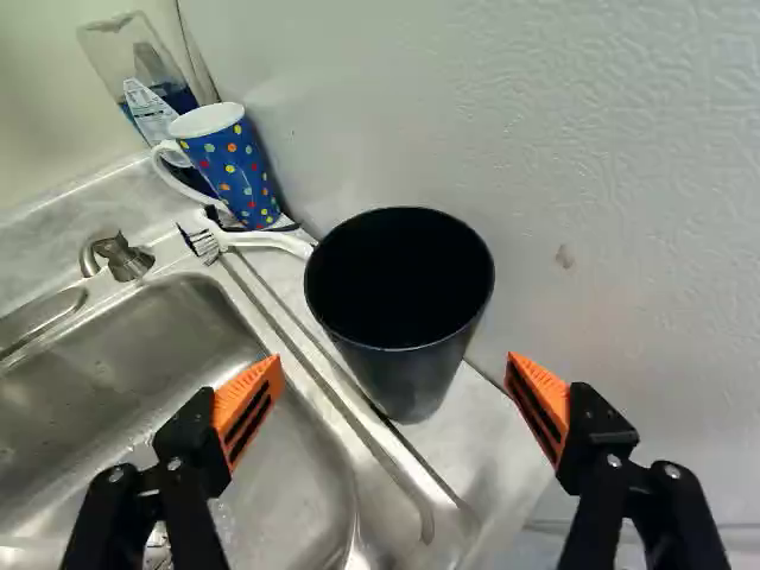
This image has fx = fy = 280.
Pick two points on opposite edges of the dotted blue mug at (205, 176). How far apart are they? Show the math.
Real size ≈ 12.9 cm
Edge pixels: (173, 187), (262, 157)
Size in pixels = √((262 − 173)² + (187 − 157)²) = 94 px
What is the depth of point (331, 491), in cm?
39.4
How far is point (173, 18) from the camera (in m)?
0.333
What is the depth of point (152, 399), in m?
0.446
